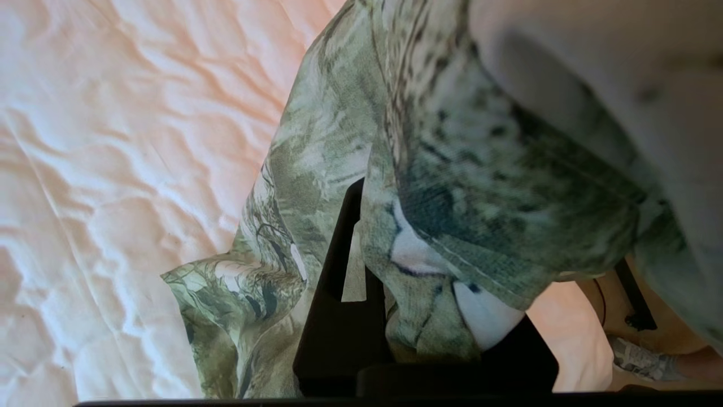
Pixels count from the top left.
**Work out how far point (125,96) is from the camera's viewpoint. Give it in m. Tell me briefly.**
It's roughly 0.420 meters from the lens.

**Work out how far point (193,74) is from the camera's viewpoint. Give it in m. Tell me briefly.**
It's roughly 0.452 meters from the lens.

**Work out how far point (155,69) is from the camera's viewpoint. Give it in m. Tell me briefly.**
It's roughly 0.439 meters from the lens.

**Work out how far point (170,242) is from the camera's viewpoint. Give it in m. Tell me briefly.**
It's roughly 0.399 meters from the lens.

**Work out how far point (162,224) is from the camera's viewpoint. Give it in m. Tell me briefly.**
It's roughly 0.401 meters from the lens.

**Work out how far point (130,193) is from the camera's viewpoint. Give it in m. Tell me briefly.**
It's roughly 0.399 meters from the lens.

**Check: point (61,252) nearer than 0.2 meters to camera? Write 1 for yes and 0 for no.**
0

